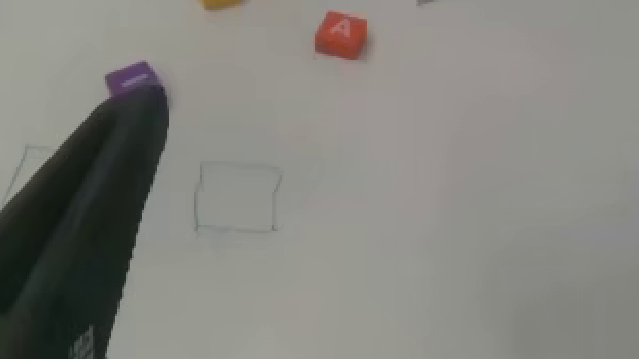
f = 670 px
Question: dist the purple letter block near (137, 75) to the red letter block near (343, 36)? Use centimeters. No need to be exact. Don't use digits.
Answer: Fourteen centimetres

